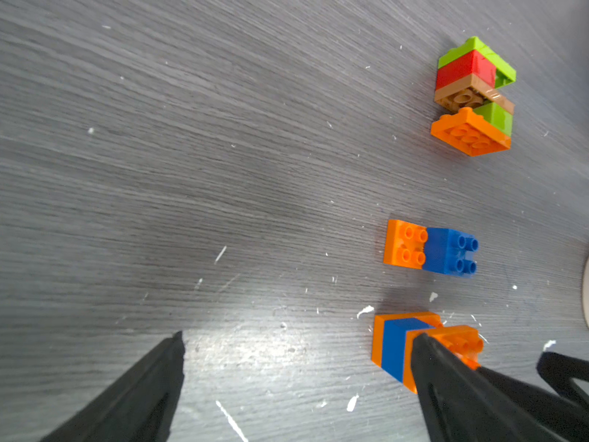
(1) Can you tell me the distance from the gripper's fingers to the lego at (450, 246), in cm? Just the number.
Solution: 14.6
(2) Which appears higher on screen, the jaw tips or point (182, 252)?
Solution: point (182, 252)
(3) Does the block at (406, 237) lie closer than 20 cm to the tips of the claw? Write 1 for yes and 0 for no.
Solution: 1
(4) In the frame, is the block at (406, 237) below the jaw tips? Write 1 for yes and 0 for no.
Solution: 0
